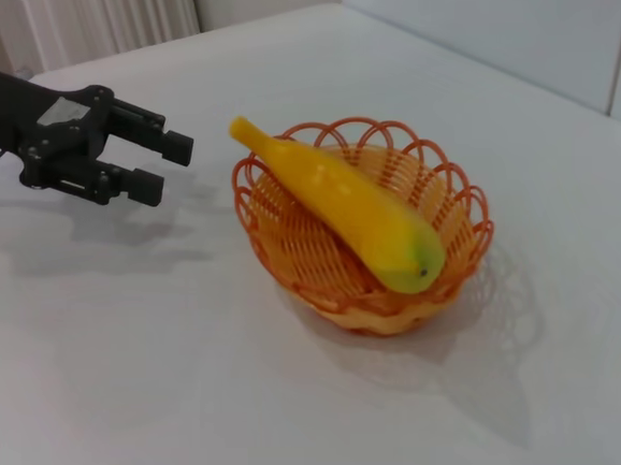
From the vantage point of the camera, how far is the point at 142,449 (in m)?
0.285

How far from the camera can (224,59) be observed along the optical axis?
0.674m

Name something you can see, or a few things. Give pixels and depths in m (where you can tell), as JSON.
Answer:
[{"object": "basket", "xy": [318, 259], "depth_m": 0.370}, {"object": "banana", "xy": [340, 201]}]

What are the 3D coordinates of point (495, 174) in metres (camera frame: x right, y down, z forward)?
(0.125, -0.039, 0.437)

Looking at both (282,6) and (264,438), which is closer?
(264,438)

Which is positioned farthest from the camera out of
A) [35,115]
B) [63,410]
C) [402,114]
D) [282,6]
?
[282,6]

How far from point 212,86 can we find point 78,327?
0.324 m

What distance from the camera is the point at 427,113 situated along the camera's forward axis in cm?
52.5

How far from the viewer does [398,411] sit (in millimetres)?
286

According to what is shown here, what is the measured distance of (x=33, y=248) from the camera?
0.420 meters

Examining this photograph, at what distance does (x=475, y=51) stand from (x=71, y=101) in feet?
1.226

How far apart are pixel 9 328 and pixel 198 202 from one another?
5.61 inches

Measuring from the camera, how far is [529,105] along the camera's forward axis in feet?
1.693

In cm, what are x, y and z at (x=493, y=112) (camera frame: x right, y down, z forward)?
(14.5, -9.5, 51.3)

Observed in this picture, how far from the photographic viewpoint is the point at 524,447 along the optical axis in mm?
265

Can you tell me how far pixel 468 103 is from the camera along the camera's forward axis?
530 mm

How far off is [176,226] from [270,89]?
219 mm

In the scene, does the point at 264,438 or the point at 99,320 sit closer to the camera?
the point at 264,438
